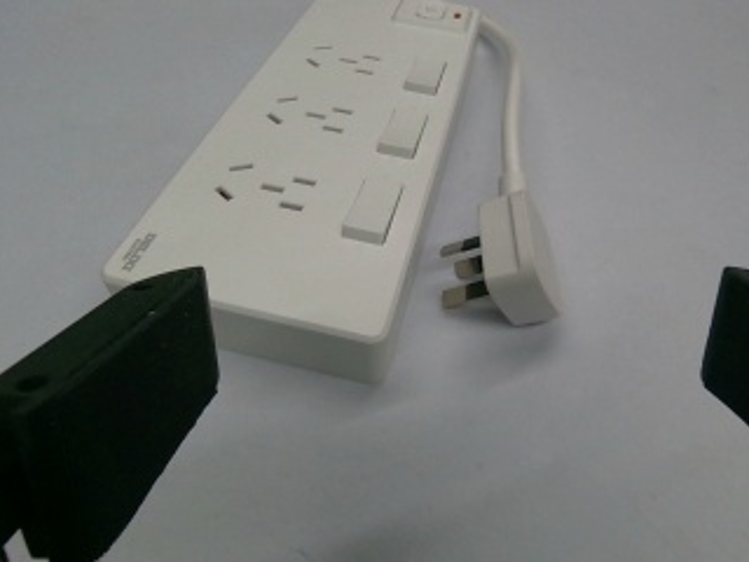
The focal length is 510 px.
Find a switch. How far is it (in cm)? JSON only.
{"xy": [373, 209], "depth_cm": 16.7}
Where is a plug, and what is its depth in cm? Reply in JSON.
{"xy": [511, 272], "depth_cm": 14.9}
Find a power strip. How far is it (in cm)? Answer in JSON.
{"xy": [293, 204], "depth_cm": 16.8}
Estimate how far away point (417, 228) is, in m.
0.167
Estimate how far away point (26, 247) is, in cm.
17.8
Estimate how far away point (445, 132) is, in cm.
20.1
